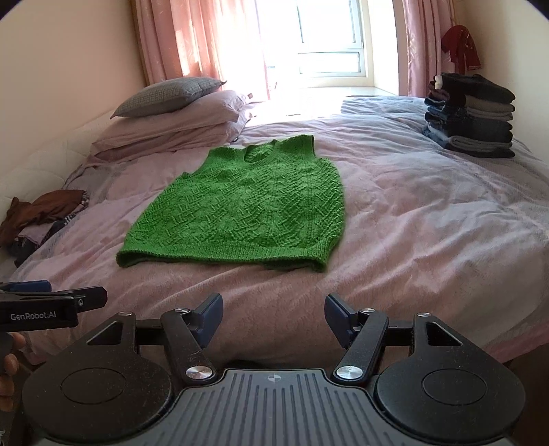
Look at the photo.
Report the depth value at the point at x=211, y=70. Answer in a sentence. From the lens, the point at x=211, y=70 is about 1695 millimeters away.
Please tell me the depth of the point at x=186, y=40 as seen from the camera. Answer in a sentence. From where the picture was taken, the point at x=186, y=40 is about 1525 millimeters away.
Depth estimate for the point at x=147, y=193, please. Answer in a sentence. The z-distance from the camera to the point at x=147, y=193 is 685 millimeters.
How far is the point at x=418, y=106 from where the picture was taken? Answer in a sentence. The distance between the lens and the point at x=418, y=106 is 1092 millimeters.
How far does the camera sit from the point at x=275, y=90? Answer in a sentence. From where the picture was taken, the point at x=275, y=90 is about 2431 millimeters away.
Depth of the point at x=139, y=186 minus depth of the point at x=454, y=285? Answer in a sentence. The depth offset of the point at x=139, y=186 relative to the point at x=454, y=285 is 453 millimeters.
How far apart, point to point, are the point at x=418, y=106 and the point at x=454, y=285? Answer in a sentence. Going straight from the point at x=418, y=106 to the point at x=454, y=285 covers 1242 millimeters.
